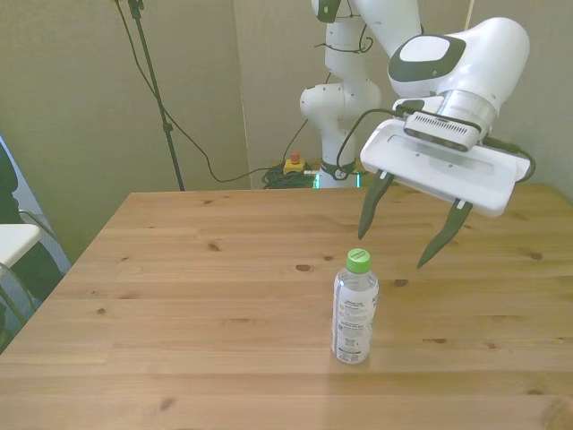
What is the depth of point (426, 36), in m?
0.497
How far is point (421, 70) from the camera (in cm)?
48.6
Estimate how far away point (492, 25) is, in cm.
46.8
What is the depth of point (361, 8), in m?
0.649
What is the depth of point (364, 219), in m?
0.483
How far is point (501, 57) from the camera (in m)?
0.445
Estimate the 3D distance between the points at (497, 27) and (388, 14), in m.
0.224
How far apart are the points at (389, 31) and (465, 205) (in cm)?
39.4
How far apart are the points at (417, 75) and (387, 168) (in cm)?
13.9
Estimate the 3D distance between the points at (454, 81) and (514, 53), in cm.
7.6
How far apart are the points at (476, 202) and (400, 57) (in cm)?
24.0
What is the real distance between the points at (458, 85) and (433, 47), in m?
0.070
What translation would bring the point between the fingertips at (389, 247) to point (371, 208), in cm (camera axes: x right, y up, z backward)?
-2.0, 5.3, -1.7
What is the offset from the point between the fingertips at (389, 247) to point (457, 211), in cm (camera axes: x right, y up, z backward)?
7.6, 4.8, 3.3
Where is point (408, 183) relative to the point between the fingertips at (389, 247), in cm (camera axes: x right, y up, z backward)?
3.6, 8.9, -2.9
